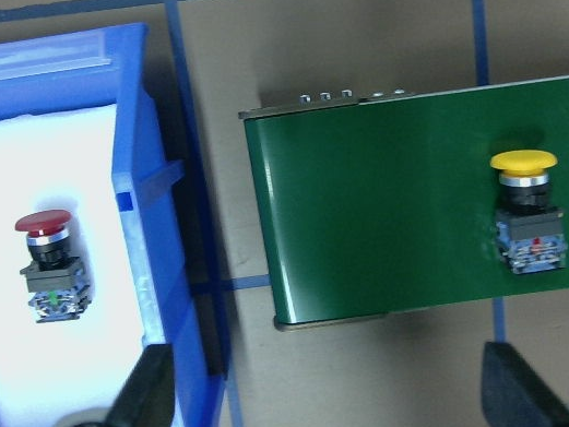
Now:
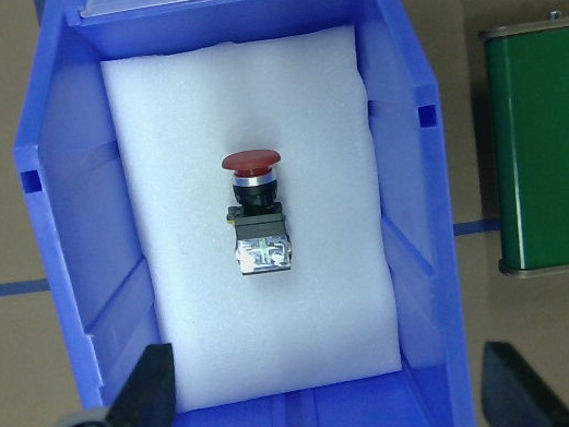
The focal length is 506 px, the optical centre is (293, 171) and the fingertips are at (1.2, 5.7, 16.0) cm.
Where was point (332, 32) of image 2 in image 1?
[105, 109]
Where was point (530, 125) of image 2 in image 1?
[286, 195]
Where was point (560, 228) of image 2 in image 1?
[322, 288]
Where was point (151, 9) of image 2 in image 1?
out of view
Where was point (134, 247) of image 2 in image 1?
out of view
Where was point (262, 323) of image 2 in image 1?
[60, 364]
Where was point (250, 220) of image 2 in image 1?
[39, 275]
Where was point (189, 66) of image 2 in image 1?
out of view
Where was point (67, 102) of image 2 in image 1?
out of view
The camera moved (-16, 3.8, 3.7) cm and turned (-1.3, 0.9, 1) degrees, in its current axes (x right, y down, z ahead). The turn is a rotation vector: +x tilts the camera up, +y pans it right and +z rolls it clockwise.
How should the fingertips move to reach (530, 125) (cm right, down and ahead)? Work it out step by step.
Same point in image 1: (286, 195)
Lens distortion: small
With the camera's turn undone = (286, 195) rotated by (1.3, -0.9, -1) degrees = (278, 184)
Shift in x = 278 - 530 = -252 px
Pixels from centre = 278 - 293 = -15 px
Depth = (focal length * move right - pixels from centre * move ahead) / shift = (506 * (-16) - (-15) * 3.7) / (-252) = (-8096 - (-55.5)) / (-252) = -8040.5 / (-252) = 31.9 cm
Right of the camera = (x - centre x) * depth / focal length = (530 - 293) * 31.9 / 506 = 14.9 cm
Down from the camera = (y - centre y) * depth / focal length = (125 - 171) * 31.9 / 506 = -2.9 cm
From the fingertips = (right, down, depth) - fingertips = (14.9, -2.9, 31.9) - (1.2, 5.7, 16.0) = (13.7, -8.6, 15.9) cm
Between the fingers? no
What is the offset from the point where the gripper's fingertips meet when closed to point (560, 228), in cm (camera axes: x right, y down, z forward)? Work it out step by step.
Same point in image 1: (322, 288)
Lens distortion: small
With the camera's turn undone = (322, 288) rotated by (1.3, -0.9, -1) degrees = (316, 275)
Shift in x = 316 - 560 = -244 px
Pixels from centre = 316 - 293 = 23 px
Depth = (focal length * move right - pixels from centre * move ahead) / shift = (506 * (-16) - 23 * 3.7) / (-244) = (-8096 - 85.1) / (-244) = -8181.1 / (-244) = 33.5 cm
Right of the camera = (x - centre x) * depth / focal length = (560 - 293) * 33.5 / 506 = 17.7 cm
Down from the camera = (y - centre y) * depth / focal length = (228 - 171) * 33.5 / 506 = 3.8 cm
From the fingertips = (right, down, depth) - fingertips = (17.7, 3.8, 33.5) - (1.2, 5.7, 16.0) = (16.5, -1.9, 17.5) cm
Between the fingers? no
